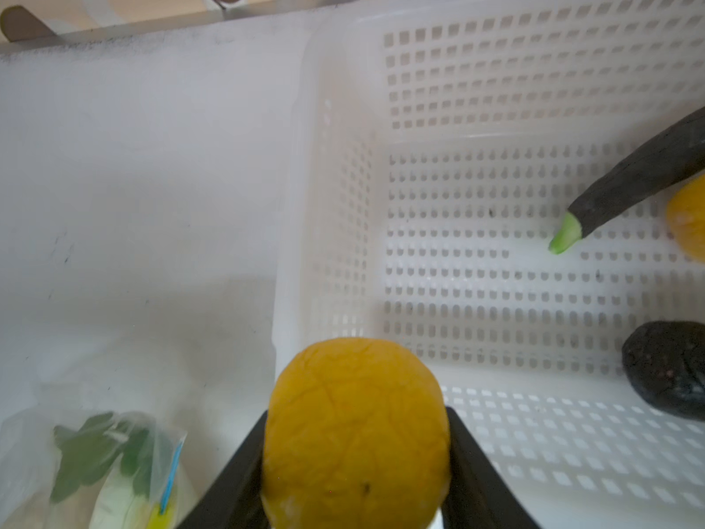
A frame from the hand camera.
What is the Euclidean distance from the gripper fingertips to the dark cucumber at (673, 160)? Reply in plain English. The Euclidean distance from the gripper fingertips to the dark cucumber at (673, 160) is 26.2cm.
